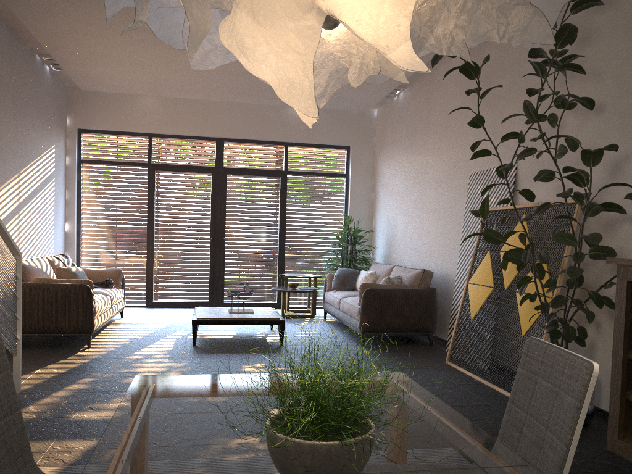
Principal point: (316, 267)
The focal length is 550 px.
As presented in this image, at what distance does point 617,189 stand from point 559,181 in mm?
683

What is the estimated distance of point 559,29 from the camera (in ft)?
11.6

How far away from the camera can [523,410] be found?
1.75 meters

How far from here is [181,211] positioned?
9307 mm

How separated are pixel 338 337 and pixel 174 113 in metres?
4.82

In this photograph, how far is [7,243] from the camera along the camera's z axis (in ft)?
12.4

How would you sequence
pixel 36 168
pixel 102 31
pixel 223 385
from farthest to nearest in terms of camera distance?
pixel 36 168
pixel 102 31
pixel 223 385

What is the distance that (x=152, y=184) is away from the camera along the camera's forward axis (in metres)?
9.12

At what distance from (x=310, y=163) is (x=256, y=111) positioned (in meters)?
1.28

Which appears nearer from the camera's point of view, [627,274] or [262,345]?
[627,274]

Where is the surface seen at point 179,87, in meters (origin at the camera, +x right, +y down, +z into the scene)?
(-2.02, -2.66, 8.13)

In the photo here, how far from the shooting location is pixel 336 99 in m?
8.52

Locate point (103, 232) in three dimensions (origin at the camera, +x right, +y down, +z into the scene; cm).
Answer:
(-353, -58, 909)

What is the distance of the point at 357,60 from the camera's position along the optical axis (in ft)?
4.18

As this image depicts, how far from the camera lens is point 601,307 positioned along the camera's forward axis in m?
3.49

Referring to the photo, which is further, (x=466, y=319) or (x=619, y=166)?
(x=466, y=319)

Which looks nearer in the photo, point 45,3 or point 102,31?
point 45,3

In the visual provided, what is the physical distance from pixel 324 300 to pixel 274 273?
5.02 ft

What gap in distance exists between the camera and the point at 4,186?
6.19m

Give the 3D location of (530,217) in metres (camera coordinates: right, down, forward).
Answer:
(1.53, -0.35, 3.90)

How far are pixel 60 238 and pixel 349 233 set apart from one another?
15.0 feet

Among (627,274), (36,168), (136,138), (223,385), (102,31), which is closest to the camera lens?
(223,385)

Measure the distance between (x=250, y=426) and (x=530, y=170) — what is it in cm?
428
